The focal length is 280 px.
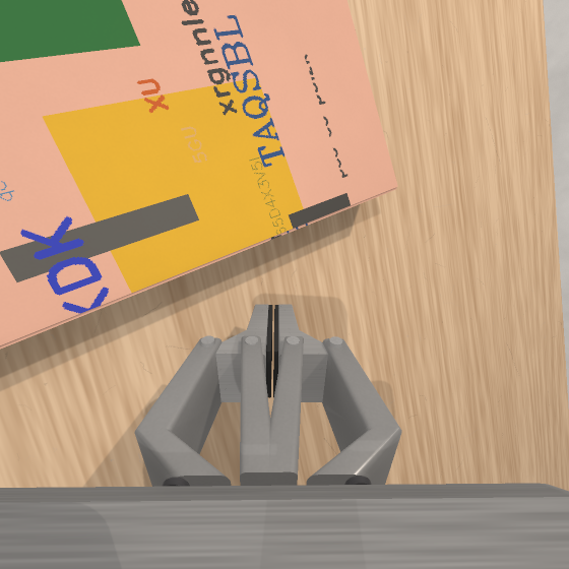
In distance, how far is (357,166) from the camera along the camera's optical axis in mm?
127

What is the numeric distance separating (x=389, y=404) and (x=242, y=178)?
6.36 inches

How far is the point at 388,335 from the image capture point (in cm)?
17.8

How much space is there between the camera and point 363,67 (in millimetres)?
126

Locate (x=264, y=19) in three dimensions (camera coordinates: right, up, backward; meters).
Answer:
(-0.008, 0.100, -0.108)

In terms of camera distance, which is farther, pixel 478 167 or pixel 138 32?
pixel 478 167

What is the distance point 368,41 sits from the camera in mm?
159

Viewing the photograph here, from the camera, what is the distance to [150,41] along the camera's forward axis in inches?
3.68

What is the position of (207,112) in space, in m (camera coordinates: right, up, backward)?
(-0.027, 0.062, -0.102)

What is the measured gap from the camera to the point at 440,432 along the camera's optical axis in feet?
0.660

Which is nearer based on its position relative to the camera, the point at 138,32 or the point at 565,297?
the point at 138,32

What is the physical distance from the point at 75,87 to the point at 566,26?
549mm

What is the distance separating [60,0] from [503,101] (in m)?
0.263

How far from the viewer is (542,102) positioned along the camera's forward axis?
8.88 inches

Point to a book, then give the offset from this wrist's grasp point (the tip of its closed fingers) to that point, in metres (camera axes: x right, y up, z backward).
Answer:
[170, 141], offset (-0.034, 0.068, 0.034)

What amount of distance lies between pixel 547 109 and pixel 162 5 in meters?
0.290

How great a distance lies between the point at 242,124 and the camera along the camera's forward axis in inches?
4.19

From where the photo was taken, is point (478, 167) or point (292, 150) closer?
point (292, 150)
